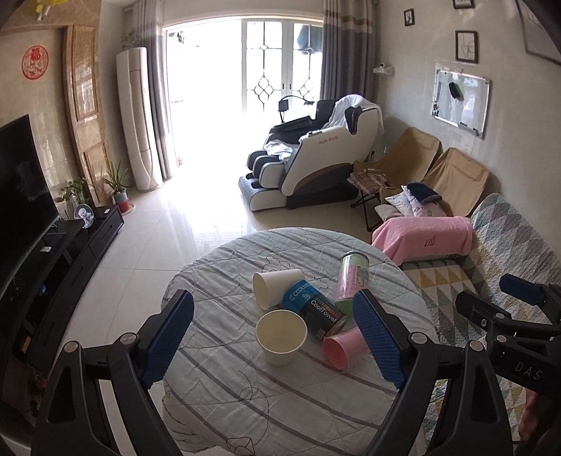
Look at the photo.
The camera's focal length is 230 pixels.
the pink-green can at [351, 282] camera distance:
407 mm.
pixel of the massage chair:
[313, 161]
closer to camera (the white paper cup at [281, 337] vs the point at [216, 124]):
The white paper cup at [281, 337].
